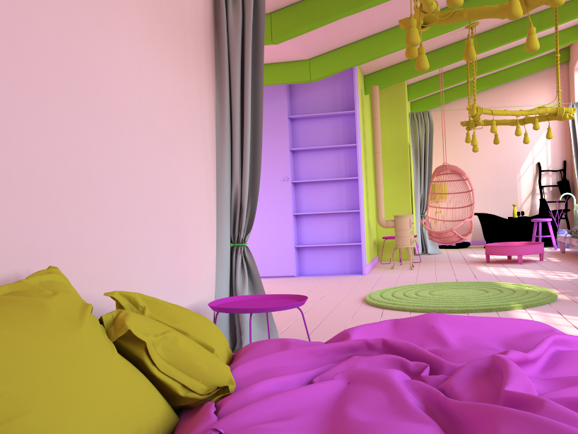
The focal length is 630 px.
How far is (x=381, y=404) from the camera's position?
1.85 m

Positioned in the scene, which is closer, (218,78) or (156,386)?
(156,386)

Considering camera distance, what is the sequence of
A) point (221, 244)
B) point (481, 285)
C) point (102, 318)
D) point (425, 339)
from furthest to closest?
point (481, 285) > point (221, 244) > point (425, 339) > point (102, 318)

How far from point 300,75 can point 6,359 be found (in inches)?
279

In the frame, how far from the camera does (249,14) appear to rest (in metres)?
4.46

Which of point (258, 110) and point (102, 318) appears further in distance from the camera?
point (258, 110)

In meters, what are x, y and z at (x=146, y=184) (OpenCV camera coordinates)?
(-0.76, -0.18, 3.38)

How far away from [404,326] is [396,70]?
7872 mm

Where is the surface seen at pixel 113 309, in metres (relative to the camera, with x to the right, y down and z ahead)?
(-0.83, 0.44, 2.97)

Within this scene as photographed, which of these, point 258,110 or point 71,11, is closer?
point 71,11

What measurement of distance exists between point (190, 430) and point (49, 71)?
61.1 inches

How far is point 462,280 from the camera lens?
7.71 m

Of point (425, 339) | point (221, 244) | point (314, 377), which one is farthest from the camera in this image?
point (221, 244)

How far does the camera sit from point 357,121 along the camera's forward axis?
29.3 ft

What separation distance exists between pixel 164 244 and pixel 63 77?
3.89 feet

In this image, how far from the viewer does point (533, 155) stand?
13493mm

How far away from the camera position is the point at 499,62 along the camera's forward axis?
11522 millimetres

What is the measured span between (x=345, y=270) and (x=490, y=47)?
4.11m

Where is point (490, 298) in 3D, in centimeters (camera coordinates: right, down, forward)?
(191, 77, 589)

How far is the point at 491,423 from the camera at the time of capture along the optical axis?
1.55m

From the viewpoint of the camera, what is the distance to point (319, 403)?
194 centimetres

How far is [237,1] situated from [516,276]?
5250 mm

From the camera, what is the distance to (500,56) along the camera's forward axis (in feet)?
37.8
